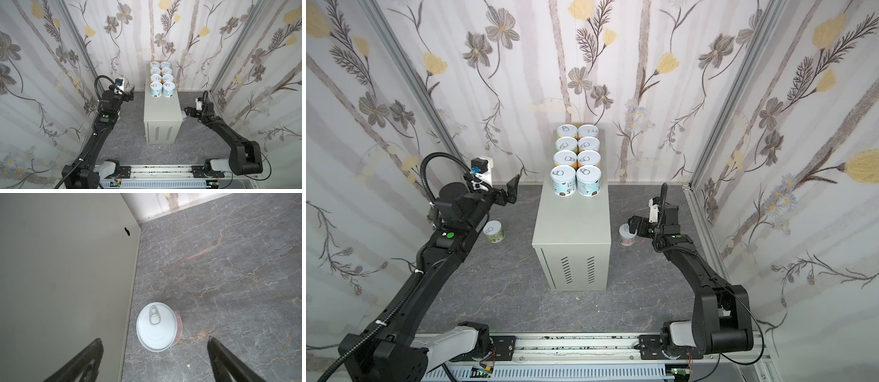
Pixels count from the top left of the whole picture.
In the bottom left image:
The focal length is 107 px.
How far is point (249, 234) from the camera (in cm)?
23.9
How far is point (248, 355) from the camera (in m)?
0.174
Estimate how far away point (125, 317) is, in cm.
26.6
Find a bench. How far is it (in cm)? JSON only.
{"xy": [65, 275], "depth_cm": 15.1}
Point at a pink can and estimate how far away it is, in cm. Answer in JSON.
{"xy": [156, 327], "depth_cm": 18.6}
